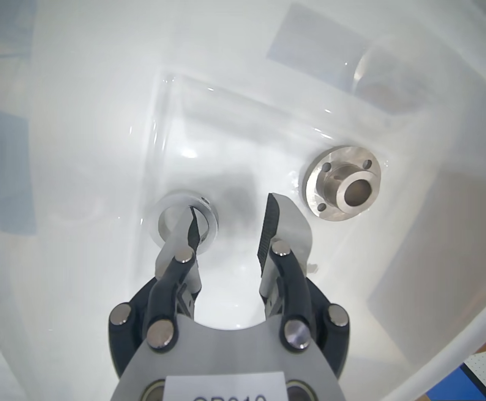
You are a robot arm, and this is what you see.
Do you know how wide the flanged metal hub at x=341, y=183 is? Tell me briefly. Maybe 6.0 centimeters.
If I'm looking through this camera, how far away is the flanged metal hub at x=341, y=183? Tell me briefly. I'd estimate 13.1 centimeters.
